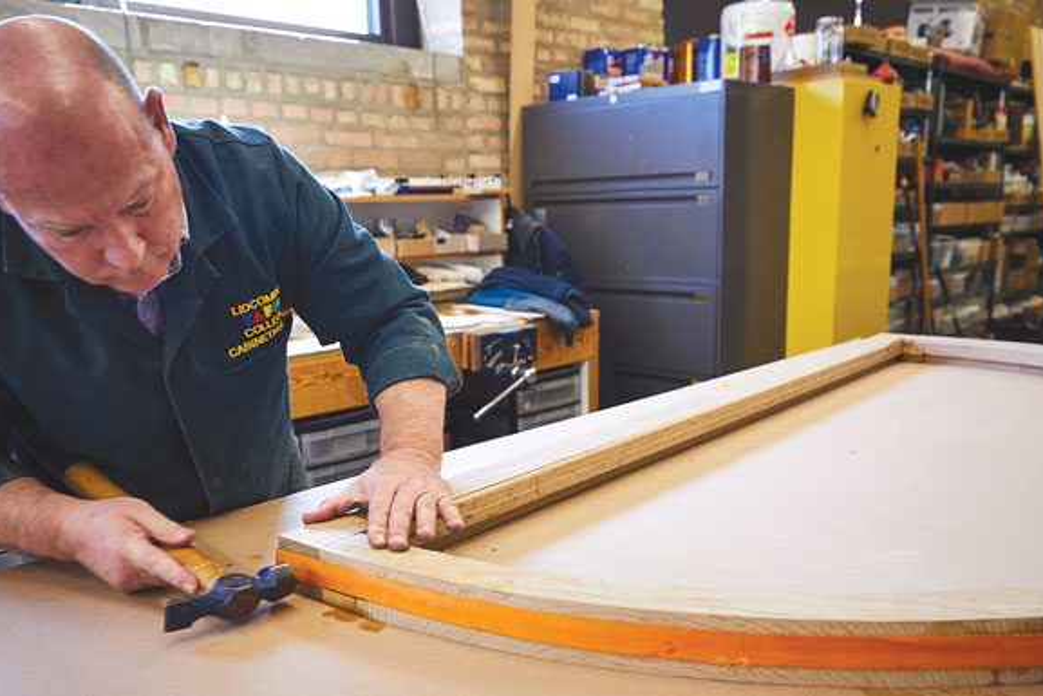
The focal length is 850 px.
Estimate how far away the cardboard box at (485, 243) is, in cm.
374.0
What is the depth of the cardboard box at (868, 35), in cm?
445.3
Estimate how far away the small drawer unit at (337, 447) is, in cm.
282.6
